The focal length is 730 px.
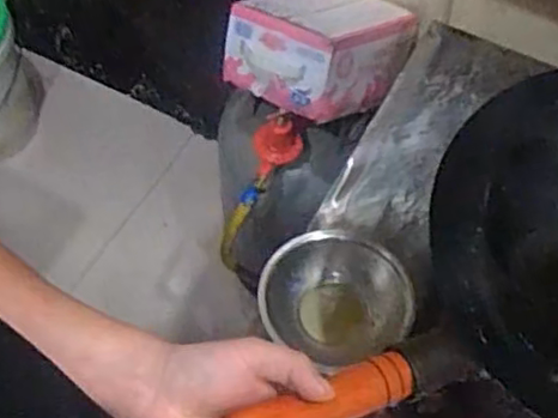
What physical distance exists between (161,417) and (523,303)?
1.119ft

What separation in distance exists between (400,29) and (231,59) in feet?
0.884

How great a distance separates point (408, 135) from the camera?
0.897 meters

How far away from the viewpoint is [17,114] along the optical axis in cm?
182.0

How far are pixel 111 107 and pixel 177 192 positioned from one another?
30.2 centimetres

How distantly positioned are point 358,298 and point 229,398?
0.360m

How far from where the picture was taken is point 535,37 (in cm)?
114.9

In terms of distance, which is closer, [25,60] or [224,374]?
[224,374]

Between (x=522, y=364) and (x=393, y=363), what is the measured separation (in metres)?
0.175

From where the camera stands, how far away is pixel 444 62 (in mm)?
958

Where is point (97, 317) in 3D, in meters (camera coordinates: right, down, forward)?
(-0.117, 0.070, 0.463)

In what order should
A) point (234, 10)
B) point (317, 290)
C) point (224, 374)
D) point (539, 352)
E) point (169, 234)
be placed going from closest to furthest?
point (224, 374) < point (539, 352) < point (317, 290) < point (234, 10) < point (169, 234)

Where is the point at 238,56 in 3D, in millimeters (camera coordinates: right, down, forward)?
(-59, -221, 1069)

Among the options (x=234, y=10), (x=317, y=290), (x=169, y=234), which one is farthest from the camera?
(x=169, y=234)

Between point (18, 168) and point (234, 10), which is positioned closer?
point (234, 10)

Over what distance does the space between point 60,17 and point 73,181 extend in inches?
16.86

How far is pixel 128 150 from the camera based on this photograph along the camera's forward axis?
1805mm

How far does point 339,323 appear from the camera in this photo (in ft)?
2.588

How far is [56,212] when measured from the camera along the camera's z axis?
5.684ft

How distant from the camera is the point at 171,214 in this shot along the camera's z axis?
1723 millimetres

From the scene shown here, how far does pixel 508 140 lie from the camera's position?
25.38 inches

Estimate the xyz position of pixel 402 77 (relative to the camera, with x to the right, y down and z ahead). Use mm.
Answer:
(161, -172, 967)

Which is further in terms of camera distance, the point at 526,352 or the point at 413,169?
the point at 413,169
